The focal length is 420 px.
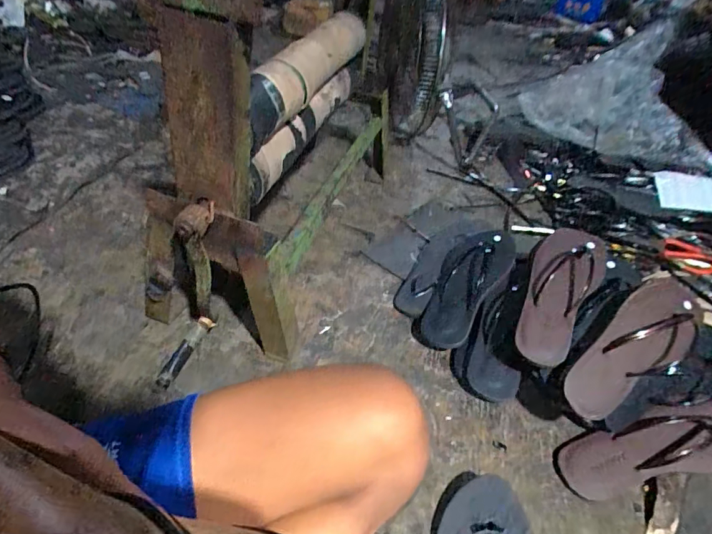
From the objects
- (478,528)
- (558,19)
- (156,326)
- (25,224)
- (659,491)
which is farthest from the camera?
(558,19)

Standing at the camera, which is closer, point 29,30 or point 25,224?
point 25,224

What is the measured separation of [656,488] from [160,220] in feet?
2.376

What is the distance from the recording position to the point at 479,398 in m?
0.629

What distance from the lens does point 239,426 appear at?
0.332 metres

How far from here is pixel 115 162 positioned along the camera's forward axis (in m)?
1.046

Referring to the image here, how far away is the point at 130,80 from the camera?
1.429 metres

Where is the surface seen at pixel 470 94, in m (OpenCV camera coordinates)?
(0.365, -0.559, 1.386)

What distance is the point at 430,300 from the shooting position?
2.400ft

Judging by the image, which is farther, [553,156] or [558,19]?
[558,19]

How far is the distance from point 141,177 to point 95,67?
0.838 metres

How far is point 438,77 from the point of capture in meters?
0.885

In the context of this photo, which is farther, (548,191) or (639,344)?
(548,191)

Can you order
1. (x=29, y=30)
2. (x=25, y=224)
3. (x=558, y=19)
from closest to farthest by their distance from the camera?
1. (x=25, y=224)
2. (x=29, y=30)
3. (x=558, y=19)

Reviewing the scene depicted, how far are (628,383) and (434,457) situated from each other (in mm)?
260

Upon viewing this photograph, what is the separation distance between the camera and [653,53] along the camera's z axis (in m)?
1.217

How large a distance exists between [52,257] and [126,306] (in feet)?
0.675

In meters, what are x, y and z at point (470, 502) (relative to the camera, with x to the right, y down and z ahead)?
(0.129, 0.269, 0.488)

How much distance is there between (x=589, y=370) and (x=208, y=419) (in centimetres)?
46.4

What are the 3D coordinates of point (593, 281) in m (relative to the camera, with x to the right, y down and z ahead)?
(0.340, 0.021, 0.628)

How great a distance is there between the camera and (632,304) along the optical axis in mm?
593

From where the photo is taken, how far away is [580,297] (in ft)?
2.039

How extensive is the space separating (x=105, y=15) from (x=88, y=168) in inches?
50.33
